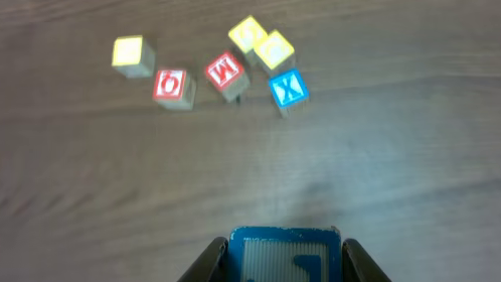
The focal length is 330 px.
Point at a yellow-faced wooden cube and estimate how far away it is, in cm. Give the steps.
Location: (133, 53)
Edge pixels: (133, 36), (133, 78)
Apparent span = 78 - 36 = 42 px
Actual span ≈ 4.4 cm
Distance from the camera = focal length * actual span / apparent span = 330 * 4.4 / 42 = 34.6 cm
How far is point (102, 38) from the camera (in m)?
0.38
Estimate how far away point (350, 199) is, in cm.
30.0
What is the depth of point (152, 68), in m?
0.36
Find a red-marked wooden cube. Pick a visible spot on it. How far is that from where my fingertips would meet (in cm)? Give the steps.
Where the fingertips would meet: pixel (283, 257), depth ≈ 9.5 cm
Red-marked wooden cube: pixel (227, 77), depth ≈ 31.2 cm
Ahead = object depth - fingertip depth = 31.2 - 9.5 = 21.7 cm
Right of the fingertips ≈ -5.3 cm
Down from the fingertips ≈ -9.2 cm
Total distance = sqrt(ahead^2 + right^2 + down^2) = sqrt(21.7^2 + (-5.3)^2 + (-9.2)^2) = 24.2 cm
